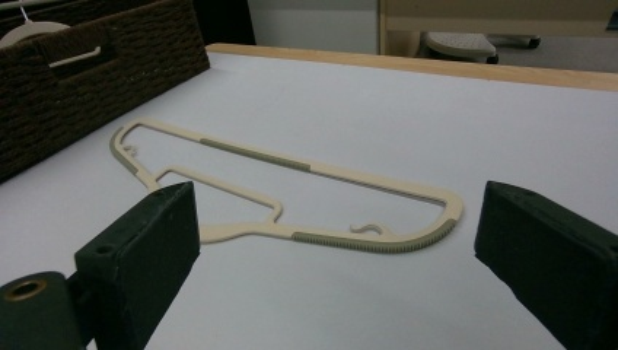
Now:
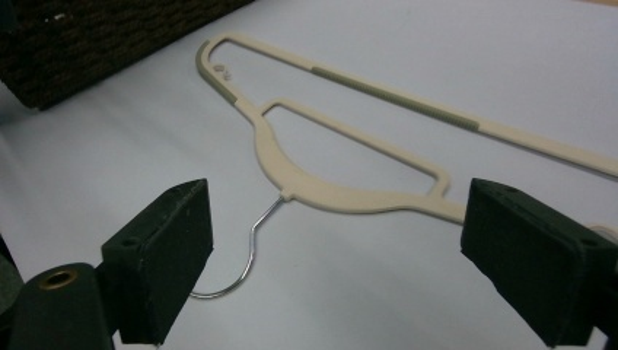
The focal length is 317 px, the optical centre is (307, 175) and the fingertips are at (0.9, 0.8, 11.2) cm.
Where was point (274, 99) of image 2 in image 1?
[167, 167]
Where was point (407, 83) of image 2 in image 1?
[268, 143]
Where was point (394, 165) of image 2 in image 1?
[245, 203]
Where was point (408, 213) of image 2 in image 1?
[250, 236]
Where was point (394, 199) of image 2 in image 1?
[240, 227]
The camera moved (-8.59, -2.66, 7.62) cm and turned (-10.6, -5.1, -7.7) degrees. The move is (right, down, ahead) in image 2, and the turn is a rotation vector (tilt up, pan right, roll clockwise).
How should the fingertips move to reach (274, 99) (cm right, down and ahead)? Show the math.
Match in image 1: (167, 167)
Lens distortion: small
Without the rotation = (167, 167) rotated by (10.6, 5.1, 7.7) degrees = (202, 92)
Parallax in x = 202 - 274 = -72 px
Pixels from centre = 202 - 307 = -105 px
Depth = (focal length · move right - pixels from centre · move ahead) / parallax = (317 · (-8.59) - (-105) · 7.62) / (-72) = (-2723.03 - (-800.1)) / (-72) = -1922.93 / (-72) = 26.7 cm
Right of the camera = (x - centre x) · depth / focal length = (274 - 307) · 26.7 / 317 = -2.8 cm
Down from the camera = (y - centre y) · depth / focal length = (99 - 175) · 26.7 / 317 = -6.4 cm
Offset = (right, down, depth) - fingertips = (-2.8, -6.4, 26.7) - (0.9, 0.8, 11.2) = (-3.7, -7.2, 15.5) cm
Between the fingers? no
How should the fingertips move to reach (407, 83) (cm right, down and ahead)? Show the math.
Match in image 1: (268, 143)
Lens distortion: small
Without the rotation = (268, 143) rotated by (10.6, 5.1, 7.7) degrees = (304, 79)
Parallax in x = 304 - 407 = -103 px
Pixels from centre = 304 - 307 = -3 px
Depth = (focal length · move right - pixels from centre · move ahead) / parallax = (317 · (-8.59) - (-3) · 7.62) / (-103) = (-2723.03 - (-22.86)) / (-103) = -2700.17 / (-103) = 26.2 cm
Right of the camera = (x - centre x) · depth / focal length = (407 - 307) · 26.2 / 317 = 8.3 cm
Down from the camera = (y - centre y) · depth / focal length = (83 - 175) · 26.2 / 317 = -7.6 cm
Offset = (right, down, depth) - fingertips = (8.3, -7.6, 26.2) - (0.9, 0.8, 11.2) = (7.4, -8.4, 15.0) cm
Between the fingers? no
